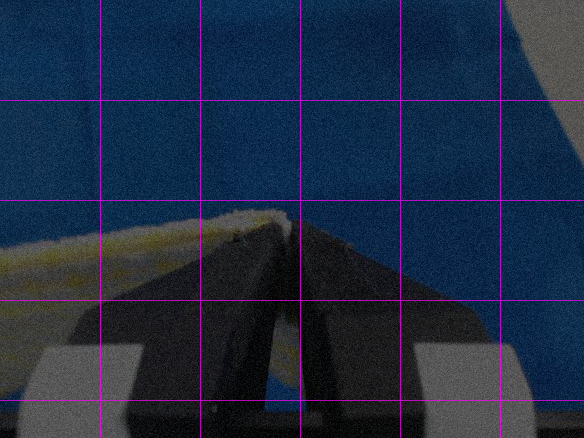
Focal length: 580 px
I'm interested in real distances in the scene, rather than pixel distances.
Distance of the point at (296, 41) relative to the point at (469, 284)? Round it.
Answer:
20cm
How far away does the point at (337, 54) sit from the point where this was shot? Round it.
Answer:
40cm
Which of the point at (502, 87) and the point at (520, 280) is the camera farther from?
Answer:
the point at (502, 87)
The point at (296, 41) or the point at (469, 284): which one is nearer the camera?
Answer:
the point at (469, 284)
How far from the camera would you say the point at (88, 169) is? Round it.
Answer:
35cm
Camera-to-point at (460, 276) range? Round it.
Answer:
33cm
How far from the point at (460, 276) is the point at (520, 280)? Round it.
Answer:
3cm
